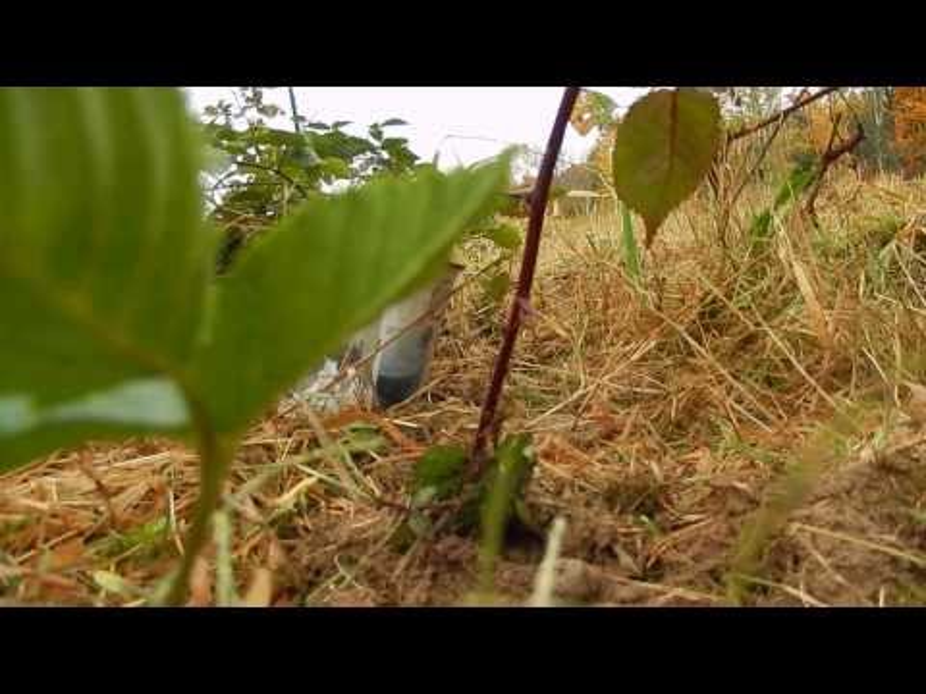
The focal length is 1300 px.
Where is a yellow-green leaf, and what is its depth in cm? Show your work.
Pixel: (664, 151)
Edges: (647, 243), (693, 89)
Size in the image = sqrt((693 - 647)^2 + (243 - 89)^2) = 161 px
True size: about 6.0 cm
Depth = focal length * true size / size in the image = 1300 * 6.0 / 161 = 48.4 cm
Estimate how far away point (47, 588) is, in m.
0.42
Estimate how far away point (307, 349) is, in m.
0.29
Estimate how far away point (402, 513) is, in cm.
46.9
